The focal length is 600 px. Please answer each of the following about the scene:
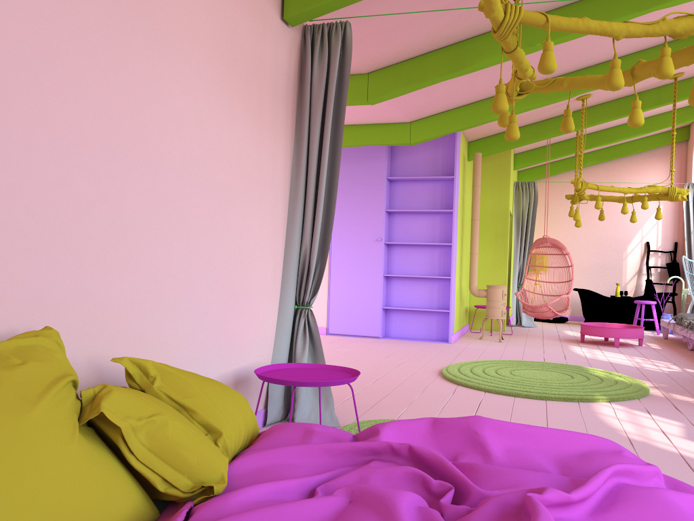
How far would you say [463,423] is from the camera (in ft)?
7.42

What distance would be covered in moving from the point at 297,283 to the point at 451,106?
14.0ft

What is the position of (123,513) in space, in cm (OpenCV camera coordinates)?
(-61, 66, 163)

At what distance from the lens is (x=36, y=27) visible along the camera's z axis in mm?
2069

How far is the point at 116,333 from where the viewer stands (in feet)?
8.24

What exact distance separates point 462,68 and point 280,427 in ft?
13.9

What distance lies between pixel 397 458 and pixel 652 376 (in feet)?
17.1

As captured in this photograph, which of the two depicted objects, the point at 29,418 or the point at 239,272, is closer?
the point at 29,418

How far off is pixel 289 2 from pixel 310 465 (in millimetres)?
3074

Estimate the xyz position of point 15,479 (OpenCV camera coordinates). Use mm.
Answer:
(-742, 474, 1347)

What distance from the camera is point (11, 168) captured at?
6.53ft

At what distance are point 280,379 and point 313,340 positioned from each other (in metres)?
1.08

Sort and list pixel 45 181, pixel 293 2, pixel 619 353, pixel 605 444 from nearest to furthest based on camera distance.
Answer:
pixel 45 181
pixel 605 444
pixel 293 2
pixel 619 353

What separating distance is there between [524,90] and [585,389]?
2.59 metres

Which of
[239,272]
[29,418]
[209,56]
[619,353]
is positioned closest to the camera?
[29,418]

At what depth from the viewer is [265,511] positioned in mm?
1568

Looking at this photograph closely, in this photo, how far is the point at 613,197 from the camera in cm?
928

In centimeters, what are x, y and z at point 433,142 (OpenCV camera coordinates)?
(126, -182, 874)

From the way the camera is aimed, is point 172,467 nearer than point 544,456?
Yes

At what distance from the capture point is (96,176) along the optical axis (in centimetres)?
237

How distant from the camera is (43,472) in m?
1.41

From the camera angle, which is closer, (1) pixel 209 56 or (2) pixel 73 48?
(2) pixel 73 48

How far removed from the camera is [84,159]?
2.30m
